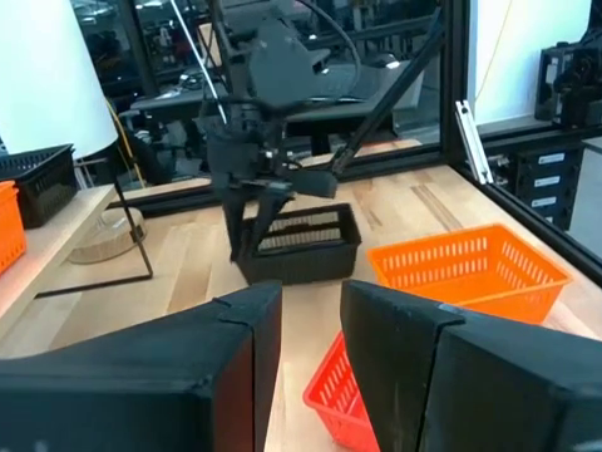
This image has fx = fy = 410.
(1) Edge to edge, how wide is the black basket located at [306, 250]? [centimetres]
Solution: about 8.7 cm
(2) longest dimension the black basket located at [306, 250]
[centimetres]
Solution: about 12.9 cm
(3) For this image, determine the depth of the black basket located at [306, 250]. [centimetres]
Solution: about 47.9 cm
